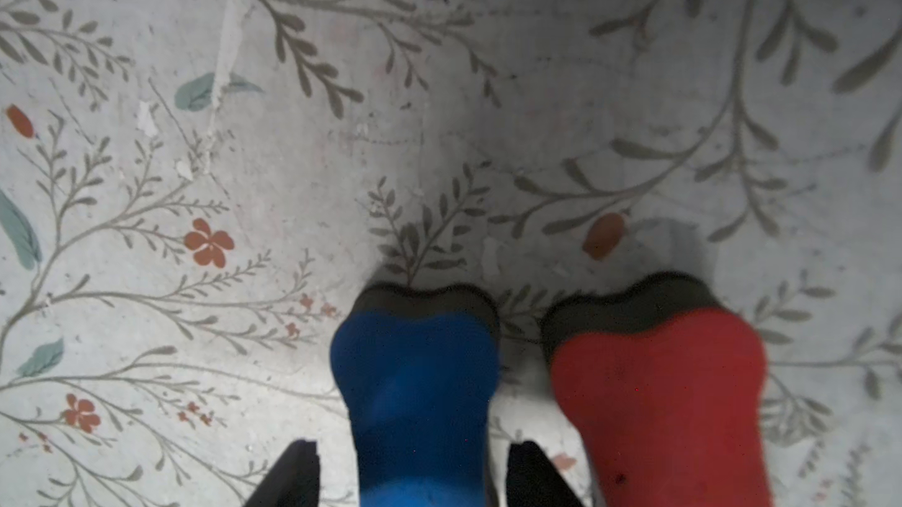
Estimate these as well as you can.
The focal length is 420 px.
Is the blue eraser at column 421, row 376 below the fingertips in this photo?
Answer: no
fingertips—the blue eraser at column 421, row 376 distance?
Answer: approx. 2.1 centimeters
